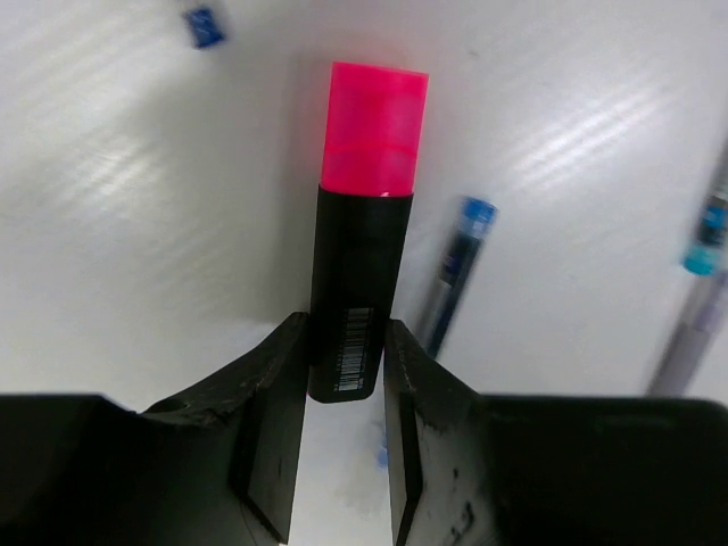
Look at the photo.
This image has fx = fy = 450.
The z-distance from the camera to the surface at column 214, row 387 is 86 mm.
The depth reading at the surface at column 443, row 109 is 131 mm.
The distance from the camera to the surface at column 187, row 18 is 109 mm.
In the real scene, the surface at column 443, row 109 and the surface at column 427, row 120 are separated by 5 mm, point to point.
